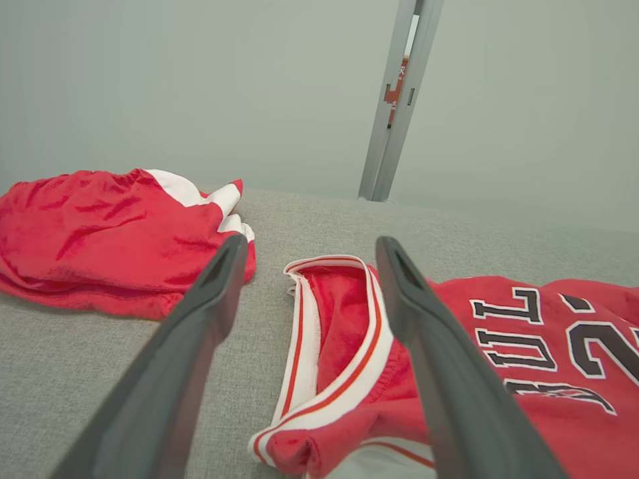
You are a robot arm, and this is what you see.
Operator: Along the optical axis, what's the offset from the surface at (234,394) to the surface at (492,294)? Use millimeters. A rough figure will do. Just the number.
Robot: 35
Operator: Which one is closer up, the surface at (584,161) or the surface at (536,22)?
Robot: surface at (536,22)
Operator: Does the surface at (155,122) lie beyond 1000 mm of the camera? (Y/N)
Robot: N
